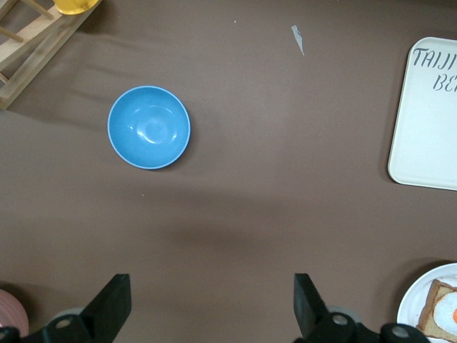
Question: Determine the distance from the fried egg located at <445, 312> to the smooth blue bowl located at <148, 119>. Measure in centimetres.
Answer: about 66.3 centimetres

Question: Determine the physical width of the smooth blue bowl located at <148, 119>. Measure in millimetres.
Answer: about 132 millimetres

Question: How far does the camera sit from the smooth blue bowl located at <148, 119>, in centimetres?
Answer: about 48.2 centimetres

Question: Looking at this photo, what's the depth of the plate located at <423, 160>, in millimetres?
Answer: about 518 millimetres

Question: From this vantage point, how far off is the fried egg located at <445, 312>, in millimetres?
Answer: about 526 millimetres

